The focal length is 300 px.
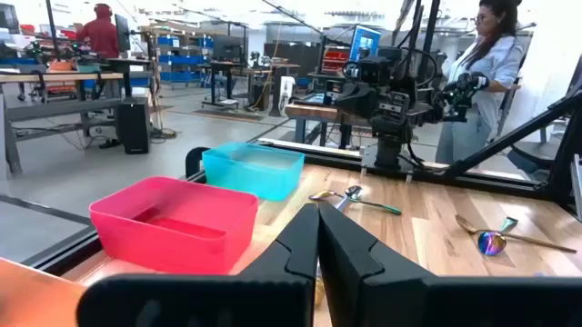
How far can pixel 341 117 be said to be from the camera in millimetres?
1725

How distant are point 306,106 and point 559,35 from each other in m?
3.541

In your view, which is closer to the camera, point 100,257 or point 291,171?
point 100,257

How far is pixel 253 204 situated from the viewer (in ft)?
1.316

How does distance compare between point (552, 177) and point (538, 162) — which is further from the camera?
point (538, 162)

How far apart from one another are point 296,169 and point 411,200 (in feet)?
0.805

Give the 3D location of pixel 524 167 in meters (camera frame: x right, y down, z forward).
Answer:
(1.797, 0.012, 2.263)

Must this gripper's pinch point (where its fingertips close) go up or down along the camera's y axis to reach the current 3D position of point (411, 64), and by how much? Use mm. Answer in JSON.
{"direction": "up", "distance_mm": 231}

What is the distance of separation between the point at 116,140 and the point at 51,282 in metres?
3.911

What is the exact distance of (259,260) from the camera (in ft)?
0.211

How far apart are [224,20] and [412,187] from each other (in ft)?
15.630

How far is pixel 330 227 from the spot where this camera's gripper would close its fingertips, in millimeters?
27

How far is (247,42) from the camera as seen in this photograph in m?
4.846

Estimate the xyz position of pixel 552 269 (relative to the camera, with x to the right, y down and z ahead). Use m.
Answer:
(0.365, 0.146, 0.410)

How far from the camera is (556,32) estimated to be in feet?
11.038

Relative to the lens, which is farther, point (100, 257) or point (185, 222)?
point (185, 222)

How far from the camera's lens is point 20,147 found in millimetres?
3214

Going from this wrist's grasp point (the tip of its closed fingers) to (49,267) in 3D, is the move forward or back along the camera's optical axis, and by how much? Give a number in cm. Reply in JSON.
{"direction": "forward", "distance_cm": 21.6}

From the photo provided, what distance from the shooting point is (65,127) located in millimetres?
3447

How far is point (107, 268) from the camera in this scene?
0.353 metres

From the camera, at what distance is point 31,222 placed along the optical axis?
190.5cm

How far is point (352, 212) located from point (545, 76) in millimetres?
4333

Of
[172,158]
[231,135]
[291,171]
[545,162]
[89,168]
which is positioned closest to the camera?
[291,171]

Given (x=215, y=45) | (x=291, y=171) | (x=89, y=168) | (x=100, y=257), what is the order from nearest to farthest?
(x=100, y=257), (x=291, y=171), (x=89, y=168), (x=215, y=45)

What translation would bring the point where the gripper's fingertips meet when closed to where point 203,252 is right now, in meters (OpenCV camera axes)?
(-0.112, 0.079, 0.225)

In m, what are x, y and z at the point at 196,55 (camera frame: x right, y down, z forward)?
(-1.636, -1.879, 4.993)
